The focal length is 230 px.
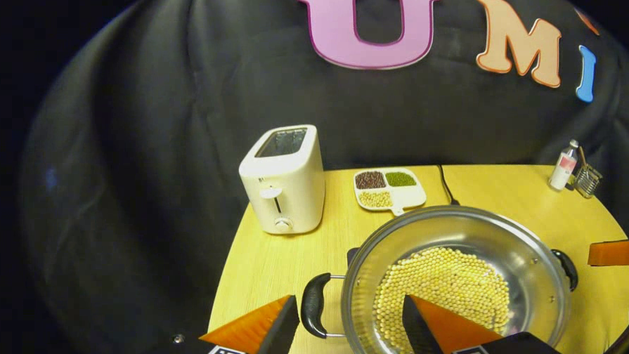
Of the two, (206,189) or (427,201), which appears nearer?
(427,201)

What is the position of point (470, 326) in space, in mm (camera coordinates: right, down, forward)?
(74, 82, 66)

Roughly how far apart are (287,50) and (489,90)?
501 millimetres

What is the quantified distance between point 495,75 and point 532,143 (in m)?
0.32

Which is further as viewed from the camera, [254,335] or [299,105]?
[299,105]

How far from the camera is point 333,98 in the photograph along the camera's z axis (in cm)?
49.4

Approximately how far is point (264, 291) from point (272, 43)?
1.840 ft

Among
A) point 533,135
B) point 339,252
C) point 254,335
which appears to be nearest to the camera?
point 254,335

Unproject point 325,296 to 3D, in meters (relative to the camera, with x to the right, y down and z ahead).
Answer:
(0.011, 0.201, 0.290)

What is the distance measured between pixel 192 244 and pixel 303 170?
41.8cm

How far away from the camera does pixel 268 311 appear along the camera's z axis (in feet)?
0.34

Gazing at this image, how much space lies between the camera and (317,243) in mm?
390

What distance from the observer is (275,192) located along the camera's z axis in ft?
1.14

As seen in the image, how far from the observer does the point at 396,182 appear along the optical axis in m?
0.51

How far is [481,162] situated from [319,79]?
1.774 feet

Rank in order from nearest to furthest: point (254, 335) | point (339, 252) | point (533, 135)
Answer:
point (254, 335)
point (339, 252)
point (533, 135)

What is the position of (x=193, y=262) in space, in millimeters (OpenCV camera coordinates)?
(-349, 251, 522)

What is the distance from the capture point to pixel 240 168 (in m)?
0.35

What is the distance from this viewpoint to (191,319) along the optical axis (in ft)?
1.51

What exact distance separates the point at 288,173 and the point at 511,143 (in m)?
0.66

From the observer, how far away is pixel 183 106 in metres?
0.46

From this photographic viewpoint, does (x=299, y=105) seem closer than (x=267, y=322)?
No

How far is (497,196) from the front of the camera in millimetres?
435
